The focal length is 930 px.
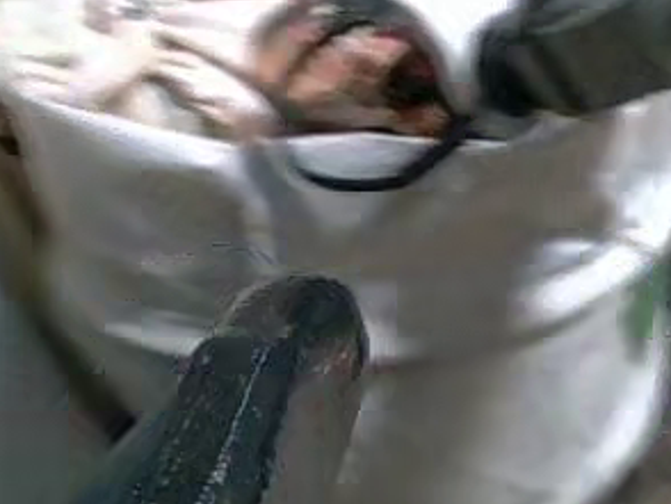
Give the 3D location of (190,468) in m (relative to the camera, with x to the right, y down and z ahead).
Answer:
(-0.010, 0.015, 0.066)

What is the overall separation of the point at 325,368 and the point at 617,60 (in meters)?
0.258

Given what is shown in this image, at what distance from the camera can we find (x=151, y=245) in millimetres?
381

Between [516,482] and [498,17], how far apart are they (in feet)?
0.818

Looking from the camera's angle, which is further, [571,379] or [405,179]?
[571,379]

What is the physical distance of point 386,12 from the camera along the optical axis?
0.360 m

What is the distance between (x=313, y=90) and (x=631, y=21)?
16.4 centimetres

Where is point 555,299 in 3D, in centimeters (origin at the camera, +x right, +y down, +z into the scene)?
(9.9, 2.2, 41.2)

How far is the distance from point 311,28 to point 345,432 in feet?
1.199

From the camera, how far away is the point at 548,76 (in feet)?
1.093

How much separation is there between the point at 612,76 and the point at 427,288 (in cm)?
12.1

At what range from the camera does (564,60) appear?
32.3 cm

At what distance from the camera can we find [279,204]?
35.9 centimetres

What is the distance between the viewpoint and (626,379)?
0.497 meters

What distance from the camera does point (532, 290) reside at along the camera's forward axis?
0.407m

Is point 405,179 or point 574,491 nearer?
point 405,179

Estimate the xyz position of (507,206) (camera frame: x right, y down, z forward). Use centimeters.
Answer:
(7.1, -1.9, 37.7)

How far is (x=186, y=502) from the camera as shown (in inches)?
2.49

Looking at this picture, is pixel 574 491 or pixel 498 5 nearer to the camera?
pixel 498 5

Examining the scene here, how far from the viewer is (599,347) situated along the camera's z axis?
0.463m

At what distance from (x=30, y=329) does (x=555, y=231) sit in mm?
248
